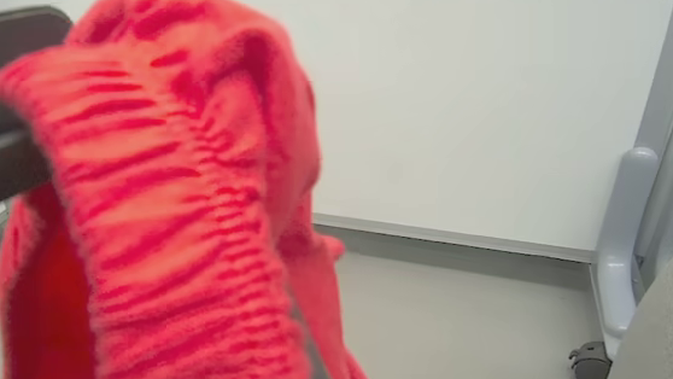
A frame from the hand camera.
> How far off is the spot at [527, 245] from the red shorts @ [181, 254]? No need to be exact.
0.89 m
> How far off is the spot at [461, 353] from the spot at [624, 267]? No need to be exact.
0.24 m
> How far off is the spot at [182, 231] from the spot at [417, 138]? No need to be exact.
0.82 m
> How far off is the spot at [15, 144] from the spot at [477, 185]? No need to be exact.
0.84 m
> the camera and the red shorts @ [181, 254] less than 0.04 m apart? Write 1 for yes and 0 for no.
0
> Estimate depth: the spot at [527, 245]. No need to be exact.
0.91 m
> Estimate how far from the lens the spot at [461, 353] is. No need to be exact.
0.81 m
